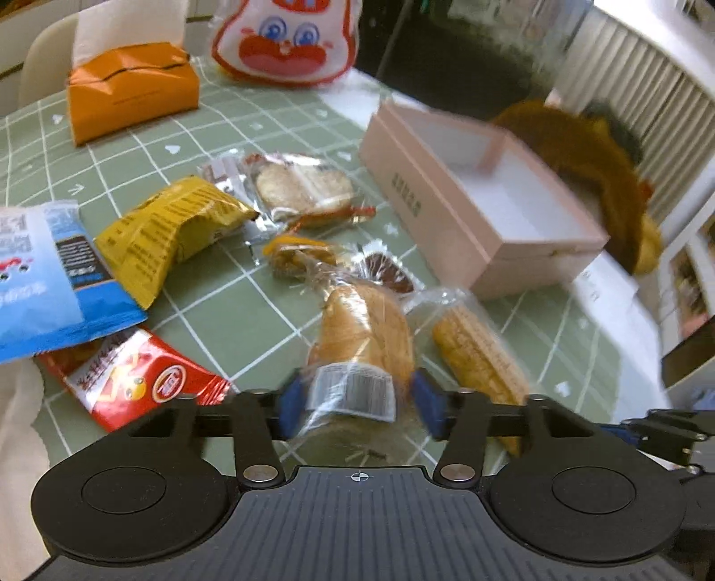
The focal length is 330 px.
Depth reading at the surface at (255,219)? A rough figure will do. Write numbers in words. Twenty-one centimetres.
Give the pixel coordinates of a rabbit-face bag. (286,40)
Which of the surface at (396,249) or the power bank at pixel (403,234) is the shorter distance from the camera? Not visible.
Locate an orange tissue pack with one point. (130,90)
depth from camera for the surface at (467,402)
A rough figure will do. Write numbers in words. Nine centimetres.
